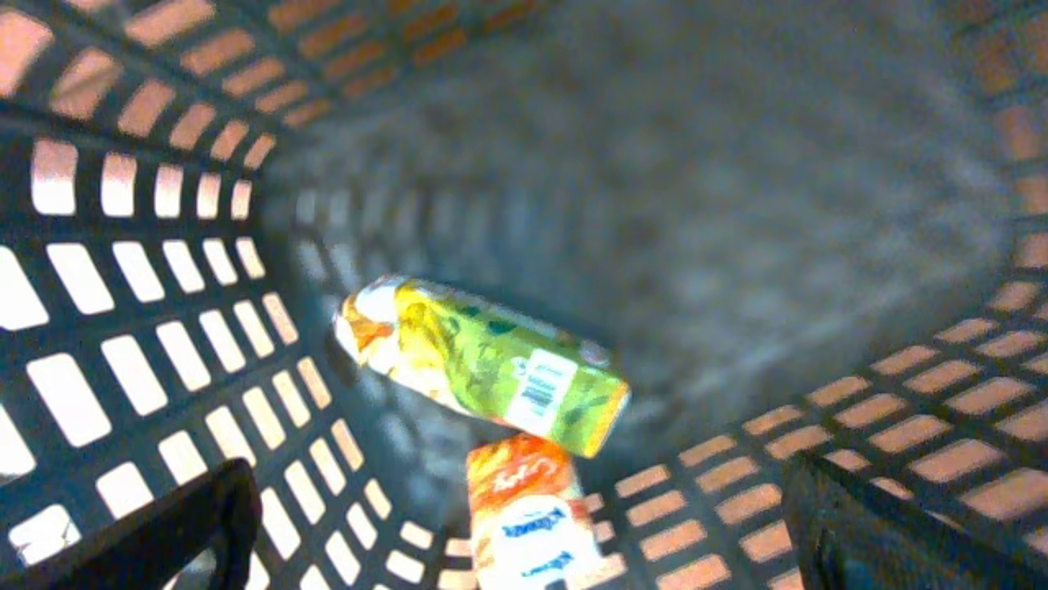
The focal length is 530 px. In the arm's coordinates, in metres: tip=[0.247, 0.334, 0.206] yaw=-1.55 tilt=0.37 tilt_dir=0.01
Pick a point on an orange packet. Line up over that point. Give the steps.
Orange packet: pixel (529, 515)
Going straight down, the gripper lands at: (521, 348)
Error right in the picture ≈ 0.004 m
Error up in the picture ≈ -0.074 m
Picture right, in the arm's axes = (cos(yaw), sin(yaw)) = (cos(-1.55), sin(-1.55)) = (0.021, -1.000)
Picture up, in the arm's axes = (-sin(yaw), cos(yaw)) = (1.000, 0.021)
Move = error right × picture right + error up × picture up = 0.004 × (0.021, -1.000) + (-0.074) × (1.000, 0.021) = (-0.074, -0.006) m
New position = tip + move = (0.247, 0.334) + (-0.074, -0.006) = (0.173, 0.328) m
Length of the move = √((-0.074)² + (-0.006)²) = 0.074 m
Lined up before moving (within 0.02 m)? 0.074 ≥ 0.02, so no
